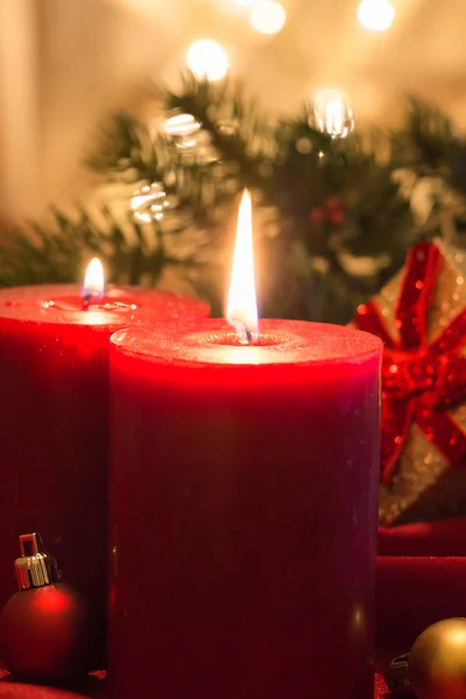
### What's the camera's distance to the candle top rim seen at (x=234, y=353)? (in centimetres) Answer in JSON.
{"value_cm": 38.5}

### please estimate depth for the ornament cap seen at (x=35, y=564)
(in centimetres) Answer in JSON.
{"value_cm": 40.6}

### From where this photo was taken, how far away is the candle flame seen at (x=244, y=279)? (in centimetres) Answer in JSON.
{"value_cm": 41.6}

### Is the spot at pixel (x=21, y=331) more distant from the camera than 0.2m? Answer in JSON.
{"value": true}

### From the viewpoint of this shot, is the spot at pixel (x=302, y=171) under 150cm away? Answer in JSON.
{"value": true}

